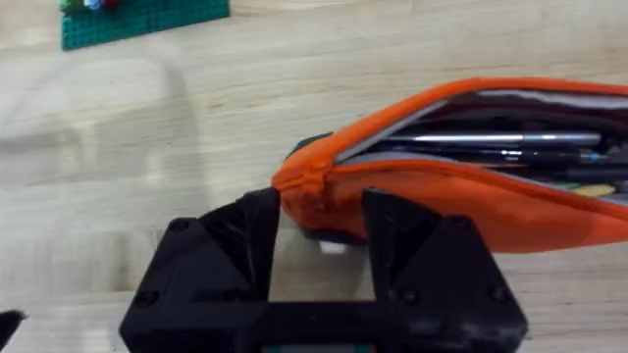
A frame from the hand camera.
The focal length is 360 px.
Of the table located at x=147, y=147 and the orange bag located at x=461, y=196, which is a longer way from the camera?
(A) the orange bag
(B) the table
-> (B)
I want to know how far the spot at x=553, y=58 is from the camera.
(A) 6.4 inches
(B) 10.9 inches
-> (B)
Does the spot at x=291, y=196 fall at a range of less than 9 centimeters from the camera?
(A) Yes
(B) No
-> (B)
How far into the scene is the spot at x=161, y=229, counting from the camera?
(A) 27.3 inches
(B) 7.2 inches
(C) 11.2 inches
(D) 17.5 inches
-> (C)
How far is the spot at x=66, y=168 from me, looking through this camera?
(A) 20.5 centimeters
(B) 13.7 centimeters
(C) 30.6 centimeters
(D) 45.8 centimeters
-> (C)
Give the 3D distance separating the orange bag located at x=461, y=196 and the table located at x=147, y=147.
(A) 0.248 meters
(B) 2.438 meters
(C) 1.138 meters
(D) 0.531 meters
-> (A)
